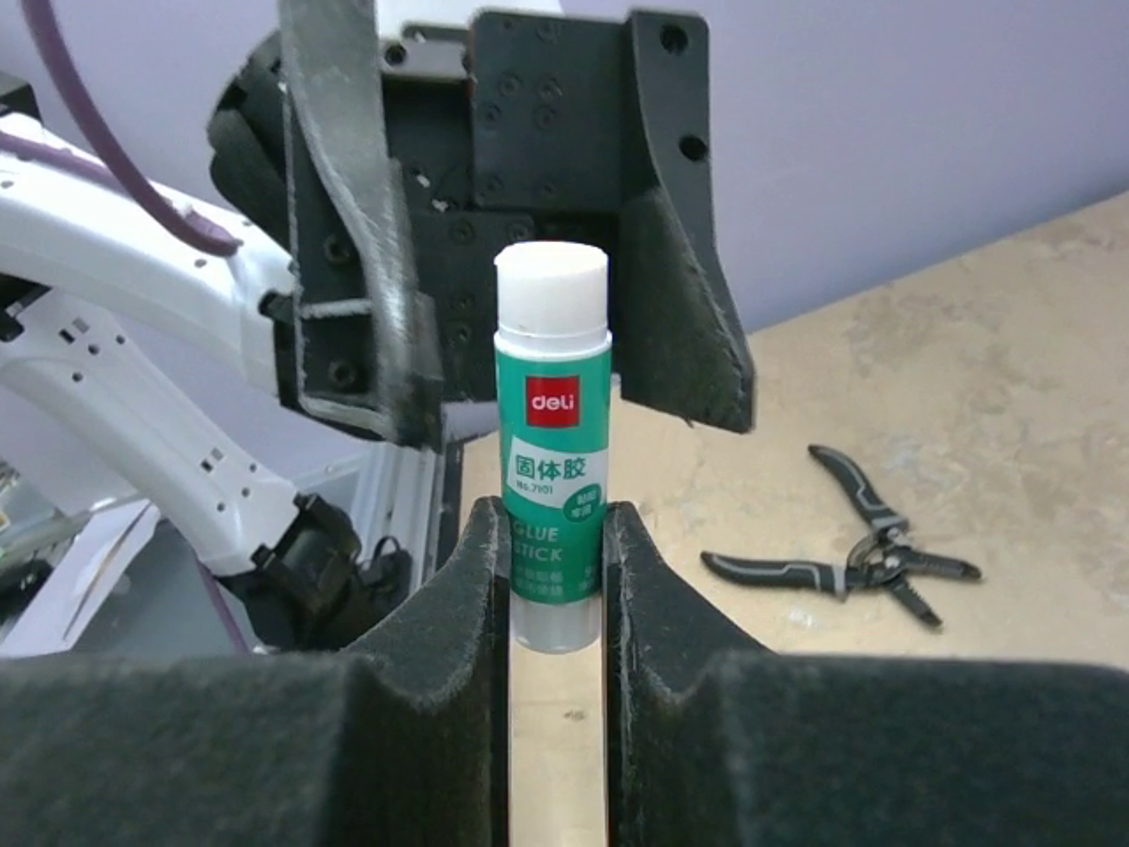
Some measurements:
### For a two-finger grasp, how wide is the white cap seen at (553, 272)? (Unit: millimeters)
About 17 mm

